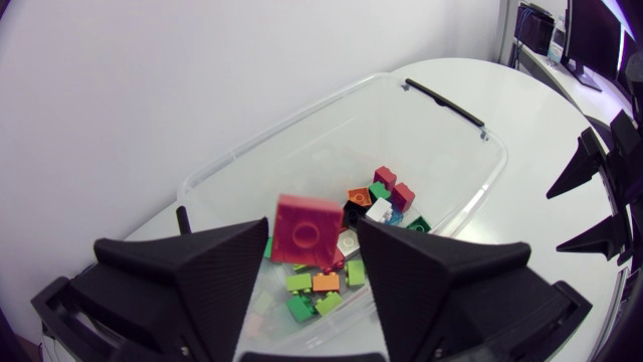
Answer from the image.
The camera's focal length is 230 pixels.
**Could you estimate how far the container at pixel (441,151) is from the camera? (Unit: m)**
0.235

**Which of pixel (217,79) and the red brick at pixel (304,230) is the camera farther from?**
pixel (217,79)

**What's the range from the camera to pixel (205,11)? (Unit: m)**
0.279

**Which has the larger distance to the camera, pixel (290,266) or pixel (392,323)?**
pixel (290,266)

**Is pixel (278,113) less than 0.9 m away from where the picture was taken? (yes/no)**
yes

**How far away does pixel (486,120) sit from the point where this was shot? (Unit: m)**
0.407

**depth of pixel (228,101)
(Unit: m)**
0.404

